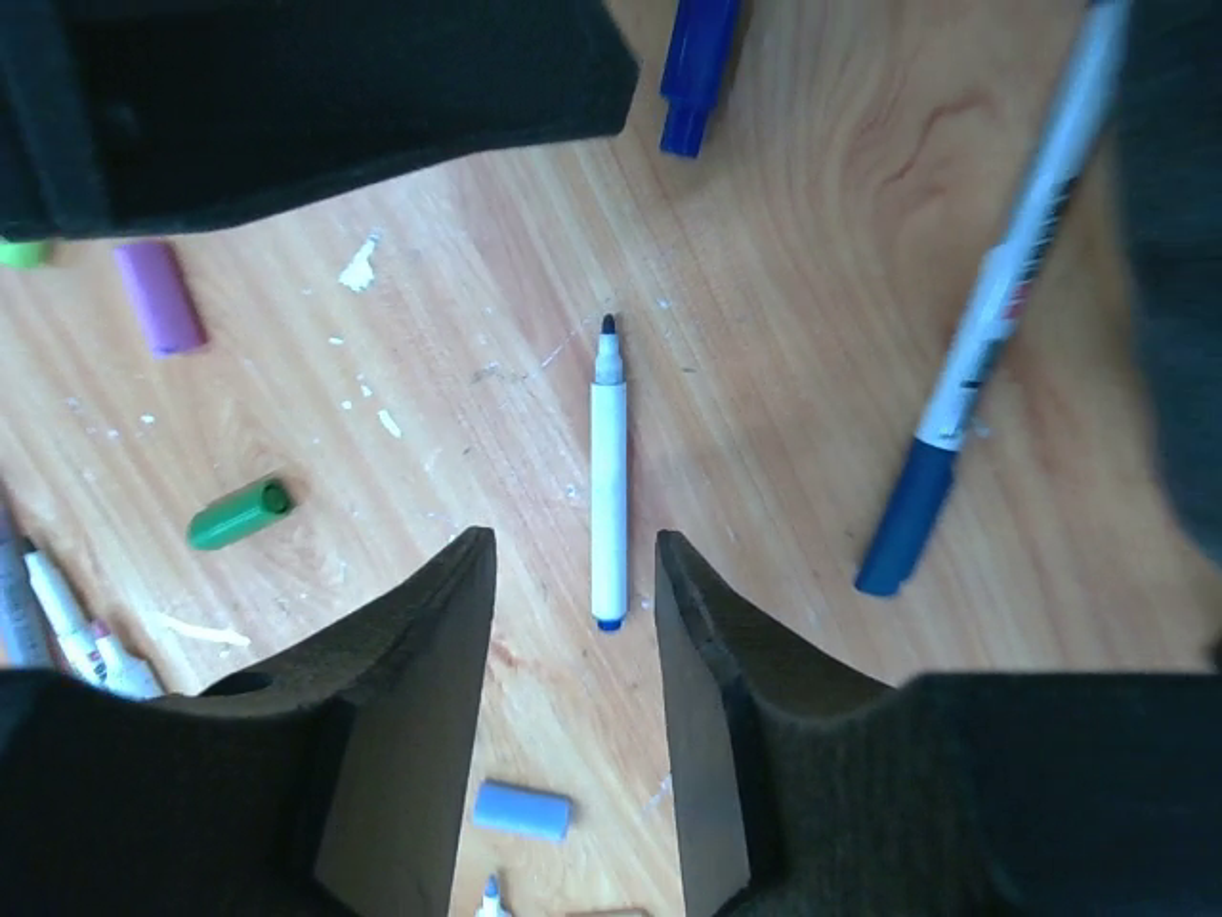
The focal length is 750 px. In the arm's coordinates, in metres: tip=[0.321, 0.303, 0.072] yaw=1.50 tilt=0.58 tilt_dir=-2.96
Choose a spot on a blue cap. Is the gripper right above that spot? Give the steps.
Blue cap: pixel (701, 37)
Where the gripper would land: (609, 474)
Gap right in the image ≈ 0.020 m
Gap up in the image ≈ 0.100 m
Image right, in the arm's axes = (cos(yaw), sin(yaw)) = (cos(1.50), sin(1.50)) = (0.071, 0.997)
Image up, in the arm's axes = (-sin(yaw), cos(yaw)) = (-0.997, 0.071)
Move = gap right · image right + gap up · image up = 0.020 · (0.071, 0.997) + 0.100 · (-0.997, 0.071) = (-0.098, 0.027) m
Goal = tip + move = (0.321, 0.303) + (-0.098, 0.027) = (0.223, 0.330) m
Length of the move = √((-0.098)² + 0.027²) = 0.102 m
Lined up (within 0.02 m)? 0.102 ≥ 0.02, so no
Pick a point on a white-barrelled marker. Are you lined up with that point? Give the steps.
White-barrelled marker: pixel (608, 392)
Where the gripper would land: (609, 474)
Gap right in the image ≈ 0.000 m
Gap up in the image ≈ 0.022 m
Image right, in the arm's axes = (cos(yaw), sin(yaw)) = (cos(1.50), sin(1.50)) = (0.071, 0.997)
Image up, in the arm's axes = (-sin(yaw), cos(yaw)) = (-0.997, 0.071)
Move = gap right · image right + gap up · image up = 0.000 · (0.071, 0.997) + 0.022 · (-0.997, 0.071) = (-0.022, 0.002) m
Goal = tip + move = (0.321, 0.303) + (-0.022, 0.002) = (0.299, 0.305) m
Length of the move = √((-0.022)² + 0.002²) = 0.022 m
Lined up (within 0.02 m)? 0.022 ≥ 0.02, so no
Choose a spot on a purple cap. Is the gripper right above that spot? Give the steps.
Purple cap: pixel (149, 272)
Where the gripper would land: (609, 474)
Gap right in the image ≈ -0.125 m
Gap up in the image ≈ 0.050 m
Image right, in the arm's axes = (cos(yaw), sin(yaw)) = (cos(1.50), sin(1.50)) = (0.071, 0.997)
Image up, in the arm's axes = (-sin(yaw), cos(yaw)) = (-0.997, 0.071)
Move = gap right · image right + gap up · image up = -0.125 · (0.071, 0.997) + 0.050 · (-0.997, 0.071) = (-0.059, -0.121) m
Goal = tip + move = (0.321, 0.303) + (-0.059, -0.121) = (0.262, 0.182) m
Length of the move = √((-0.059)² + (-0.121)²) = 0.135 m
Lined up (within 0.02 m)? 0.135 ≥ 0.02, so no
